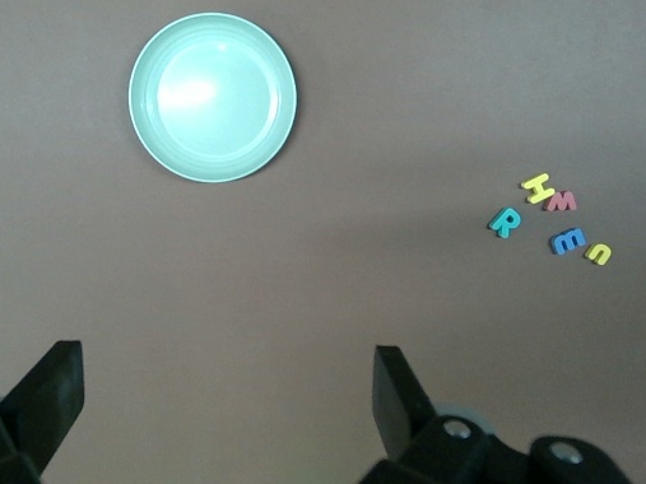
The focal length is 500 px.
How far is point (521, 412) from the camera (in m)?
0.658
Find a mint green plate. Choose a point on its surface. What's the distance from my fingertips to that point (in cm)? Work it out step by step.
Where the fingertips would meet: pixel (229, 370), depth ≈ 16.4 cm
Mint green plate: pixel (212, 85), depth ≈ 60.4 cm
Ahead = object depth − fingertip depth = 60.4 − 16.4 = 44.0 cm
Right of the fingertips ≈ -4.8 cm
Down from the fingertips ≈ -18.2 cm
Total distance = √(ahead² + right² + down²) = √(44.0² + (-4.8)² + (-18.2)²) = 47.9 cm
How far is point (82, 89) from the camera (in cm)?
61.2
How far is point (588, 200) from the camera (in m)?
0.621
